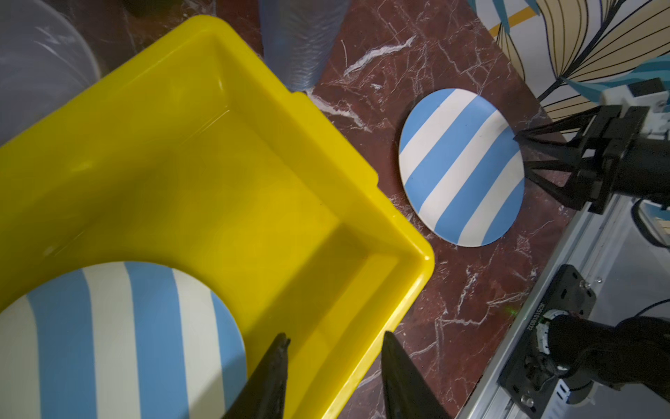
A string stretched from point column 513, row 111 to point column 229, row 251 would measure 44.5 centimetres.
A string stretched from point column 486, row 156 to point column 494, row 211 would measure 7.4 centimetres.
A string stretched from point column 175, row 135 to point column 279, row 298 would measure 17.3 centimetres.
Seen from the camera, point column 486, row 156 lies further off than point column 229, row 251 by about 10.1 centimetres.
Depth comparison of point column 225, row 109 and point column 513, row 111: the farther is point column 513, row 111.
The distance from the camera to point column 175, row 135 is 20.9 centimetres.
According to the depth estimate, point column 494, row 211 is 32.8 centimetres from the camera.
